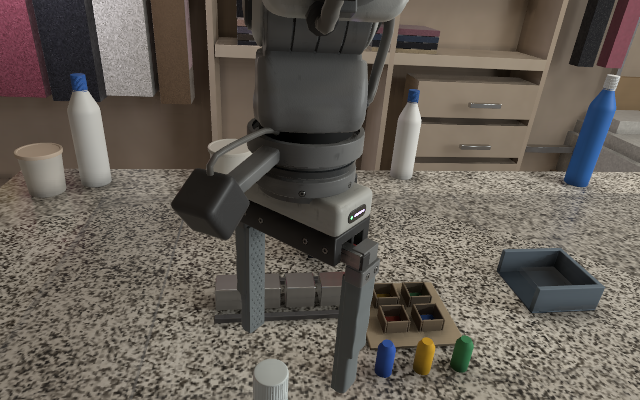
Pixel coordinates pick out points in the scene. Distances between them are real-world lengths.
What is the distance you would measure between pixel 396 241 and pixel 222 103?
6.268 ft

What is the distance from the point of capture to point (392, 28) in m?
0.243

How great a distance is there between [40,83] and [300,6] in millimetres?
2393

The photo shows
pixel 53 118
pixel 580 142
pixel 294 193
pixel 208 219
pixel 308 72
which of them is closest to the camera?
pixel 208 219

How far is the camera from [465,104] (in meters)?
2.474

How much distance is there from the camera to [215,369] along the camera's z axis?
2.080ft

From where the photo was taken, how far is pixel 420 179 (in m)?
1.310

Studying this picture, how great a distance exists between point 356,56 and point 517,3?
9.264 feet

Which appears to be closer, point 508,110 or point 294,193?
point 294,193

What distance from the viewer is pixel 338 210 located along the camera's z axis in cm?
24.1

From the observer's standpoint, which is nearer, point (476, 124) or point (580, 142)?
point (580, 142)

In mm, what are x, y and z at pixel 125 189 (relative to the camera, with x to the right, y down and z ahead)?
(-503, -27, 1128)

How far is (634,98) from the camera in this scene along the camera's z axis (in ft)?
9.712

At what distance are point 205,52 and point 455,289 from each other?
209.6 centimetres

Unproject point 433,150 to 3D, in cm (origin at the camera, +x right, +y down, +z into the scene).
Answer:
(67.1, -29.3, 257.9)

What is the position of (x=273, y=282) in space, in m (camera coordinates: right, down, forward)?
(-0.080, 0.143, 0.754)

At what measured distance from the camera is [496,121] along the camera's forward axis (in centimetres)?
264.4

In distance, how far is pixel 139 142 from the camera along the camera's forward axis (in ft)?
8.613

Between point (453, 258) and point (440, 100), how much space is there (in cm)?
170.0

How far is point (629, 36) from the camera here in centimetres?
244.3

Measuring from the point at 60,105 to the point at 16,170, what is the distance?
51.3cm

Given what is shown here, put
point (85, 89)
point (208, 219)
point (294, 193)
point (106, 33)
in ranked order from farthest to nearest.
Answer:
point (106, 33), point (85, 89), point (294, 193), point (208, 219)

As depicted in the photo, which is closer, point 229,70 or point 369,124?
point 229,70
